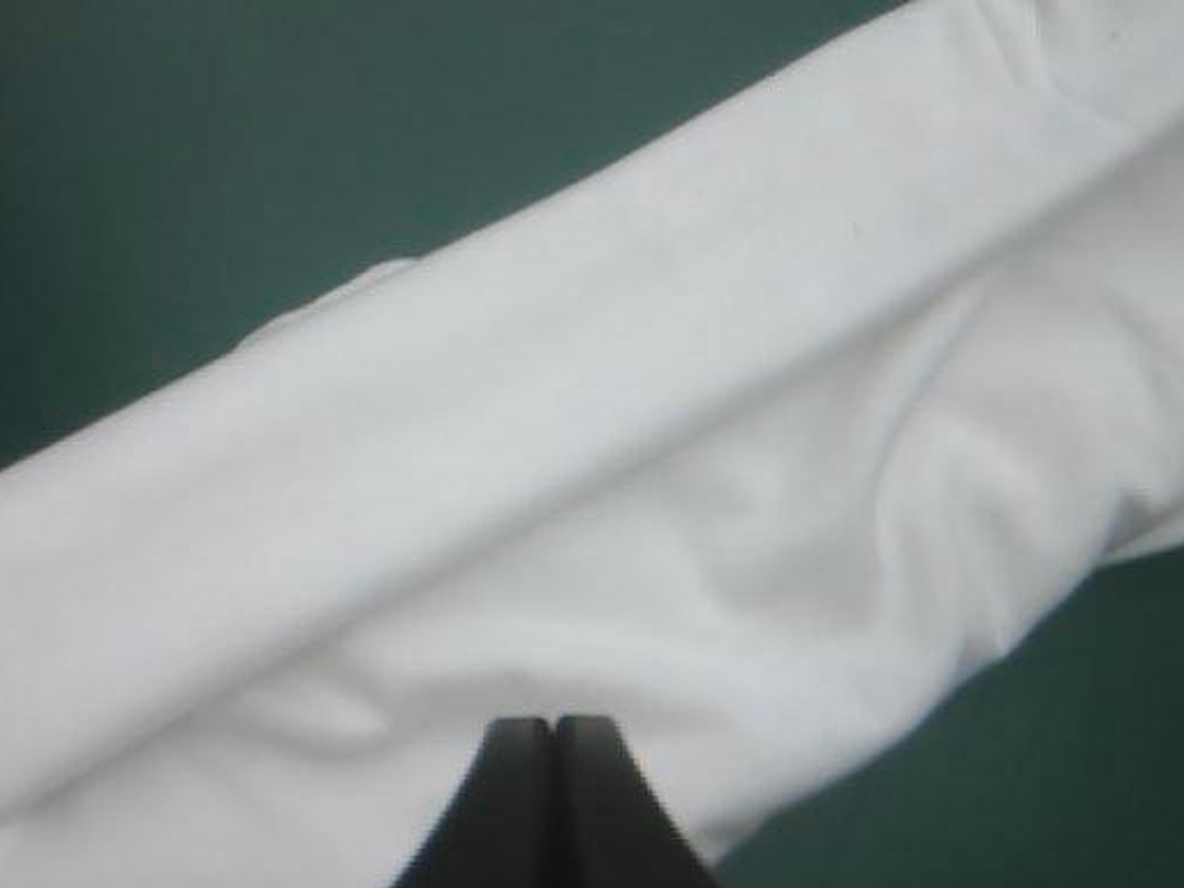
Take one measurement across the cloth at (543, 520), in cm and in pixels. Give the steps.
True size ≈ 14.1 cm
Opposite edges: (412, 261), (711, 854)
Size in the image = √((711 - 412)² + (854 - 261)²) = 664 px
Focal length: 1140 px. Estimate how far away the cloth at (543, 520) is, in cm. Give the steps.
Distance = focal length × true size / size in the image = 1140 × 14.1 / 664 = 24.2 cm
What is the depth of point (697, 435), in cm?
24.9
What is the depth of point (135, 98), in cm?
25.6
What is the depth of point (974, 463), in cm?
25.7
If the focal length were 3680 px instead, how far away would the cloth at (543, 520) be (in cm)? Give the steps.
Distance = focal length × true size / size in the image = 3680 × 14.1 / 664 = 78.1 cm
